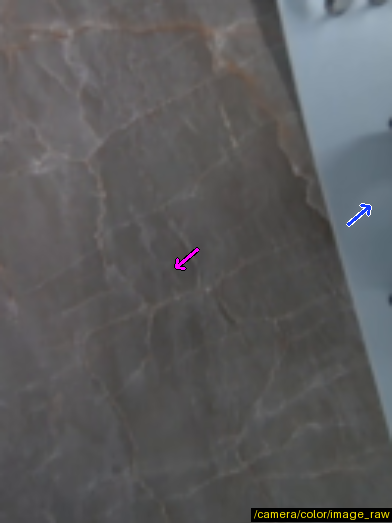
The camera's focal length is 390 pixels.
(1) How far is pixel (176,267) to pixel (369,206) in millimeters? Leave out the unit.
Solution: 48
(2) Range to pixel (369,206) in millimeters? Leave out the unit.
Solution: 98
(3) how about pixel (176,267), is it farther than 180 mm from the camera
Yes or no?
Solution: no
